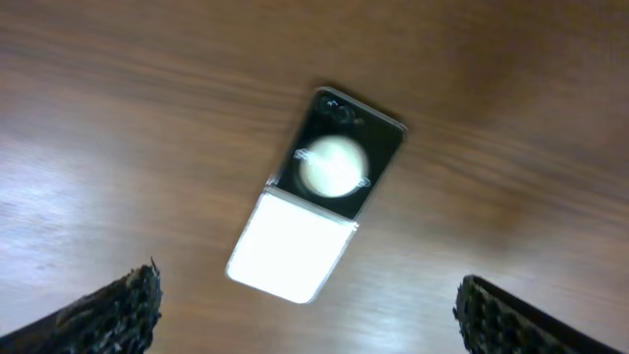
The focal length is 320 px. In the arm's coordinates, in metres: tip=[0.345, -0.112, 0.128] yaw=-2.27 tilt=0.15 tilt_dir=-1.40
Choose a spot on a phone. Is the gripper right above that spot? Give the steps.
Phone: pixel (302, 224)
Spot straight below the gripper: (294, 159)
Gap right in the image ~ 0.006 m
Gap up in the image ~ -0.052 m
Image right, in the arm's axes = (cos(yaw), sin(yaw)) = (cos(-2.27), sin(-2.27)) = (-0.644, -0.765)
Image up, in the arm's axes = (-sin(yaw), cos(yaw)) = (0.765, -0.644)
Move = gap right * image right + gap up * image up = 0.006 * (-0.644, -0.765) + (-0.052) * (0.765, -0.644) = (-0.044, 0.029) m
Target = tip + move = (0.345, -0.112) + (-0.044, 0.029) = (0.301, -0.083) m
Distance to move = sqrt((-0.044)**2 + 0.029**2) = 0.053 m
Lined up (within 0.02 m)? 0.053 >= 0.02, so no
